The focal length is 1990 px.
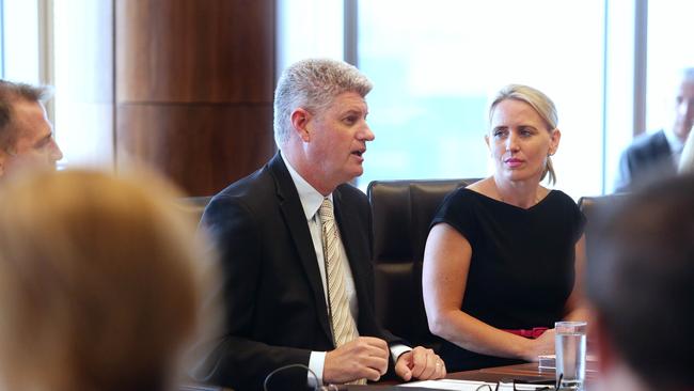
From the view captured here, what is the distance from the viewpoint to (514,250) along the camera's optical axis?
6.58m

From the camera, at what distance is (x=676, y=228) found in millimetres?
1435

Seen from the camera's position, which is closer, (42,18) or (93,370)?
(93,370)

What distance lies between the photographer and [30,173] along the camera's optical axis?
157 centimetres

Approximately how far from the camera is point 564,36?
12.9 m

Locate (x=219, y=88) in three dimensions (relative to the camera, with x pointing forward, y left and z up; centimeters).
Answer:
(1120, 72, 60)

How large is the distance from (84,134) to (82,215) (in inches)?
374

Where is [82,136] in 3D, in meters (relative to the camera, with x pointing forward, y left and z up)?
(10.85, 1.44, 0.32)

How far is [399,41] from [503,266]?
5915mm

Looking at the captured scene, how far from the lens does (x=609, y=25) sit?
516 inches

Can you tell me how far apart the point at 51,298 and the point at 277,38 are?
1024cm

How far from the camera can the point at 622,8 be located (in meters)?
13.1

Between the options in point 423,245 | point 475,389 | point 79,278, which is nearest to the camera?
point 79,278

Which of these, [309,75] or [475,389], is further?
[309,75]

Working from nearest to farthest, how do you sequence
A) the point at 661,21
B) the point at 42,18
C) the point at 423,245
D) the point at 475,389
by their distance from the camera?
the point at 475,389 < the point at 423,245 < the point at 42,18 < the point at 661,21

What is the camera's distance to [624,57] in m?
13.1

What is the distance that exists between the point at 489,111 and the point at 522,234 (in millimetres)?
500

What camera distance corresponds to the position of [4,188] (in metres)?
1.52

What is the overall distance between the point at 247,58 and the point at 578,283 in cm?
509

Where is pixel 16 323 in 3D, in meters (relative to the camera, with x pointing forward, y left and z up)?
(1.45, 0.24, -0.09)

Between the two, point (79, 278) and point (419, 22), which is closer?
point (79, 278)

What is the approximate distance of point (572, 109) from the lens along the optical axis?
13001 mm

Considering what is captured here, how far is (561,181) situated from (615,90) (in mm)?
799
